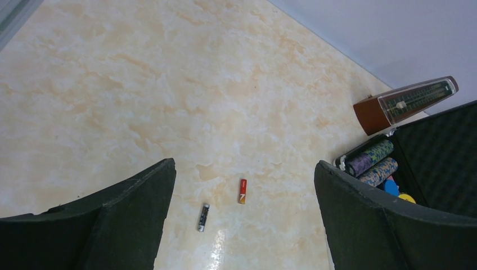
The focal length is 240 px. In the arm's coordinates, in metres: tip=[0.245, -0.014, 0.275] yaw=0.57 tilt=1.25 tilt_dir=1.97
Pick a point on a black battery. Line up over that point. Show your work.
Black battery: pixel (206, 206)
Spot straight below the gripper: (162, 199)
Error right in the picture ≈ 0.069 m
Error up in the picture ≈ -0.009 m
Picture right, in the arm's axes = (cos(yaw), sin(yaw)) = (cos(0.57), sin(0.57)) = (0.842, 0.540)
Picture up, in the arm's axes = (-sin(yaw), cos(yaw)) = (-0.540, 0.842)
Move = error right · picture right + error up · picture up = 0.069 · (0.842, 0.540) + (-0.009) · (-0.540, 0.842) = (0.063, 0.030) m
Goal = tip + move = (0.245, -0.014) + (0.063, 0.030) = (0.308, 0.016) m
Distance to move = √(0.063² + 0.030²) = 0.070 m
Already lined up (within 0.02 m)? 0.070 ≥ 0.02, so no
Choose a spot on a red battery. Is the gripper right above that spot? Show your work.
Red battery: pixel (244, 180)
Spot straight below the gripper: (162, 199)
Error right in the picture ≈ 0.139 m
Error up in the picture ≈ 0.038 m
Picture right, in the arm's axes = (cos(yaw), sin(yaw)) = (cos(0.57), sin(0.57)) = (0.842, 0.540)
Picture up, in the arm's axes = (-sin(yaw), cos(yaw)) = (-0.540, 0.842)
Move = error right · picture right + error up · picture up = 0.139 · (0.842, 0.540) + 0.038 · (-0.540, 0.842) = (0.097, 0.107) m
Goal = tip + move = (0.245, -0.014) + (0.097, 0.107) = (0.342, 0.093) m
Distance to move = √(0.097² + 0.107²) = 0.144 m
Lined up (within 0.02 m)? 0.144 ≥ 0.02, so no
